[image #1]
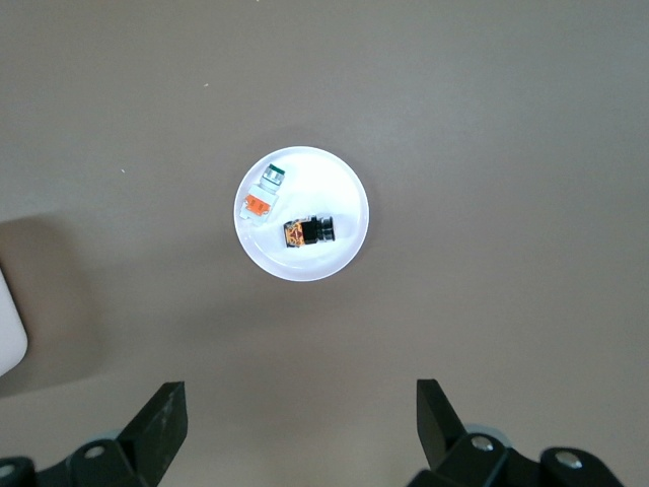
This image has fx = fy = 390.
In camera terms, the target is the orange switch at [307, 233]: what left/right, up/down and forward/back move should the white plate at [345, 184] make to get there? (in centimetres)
left 5.1, down 6.8, back 0.7
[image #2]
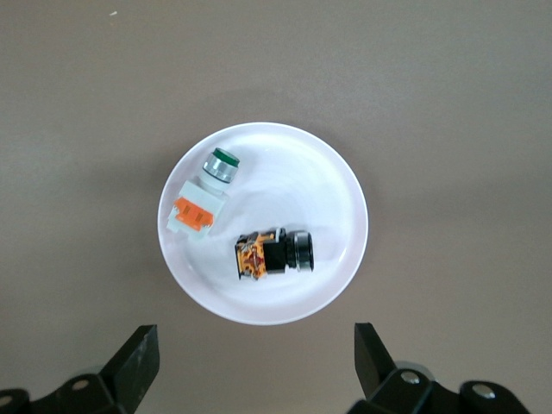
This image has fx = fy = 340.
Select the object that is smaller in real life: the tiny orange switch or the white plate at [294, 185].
tiny orange switch
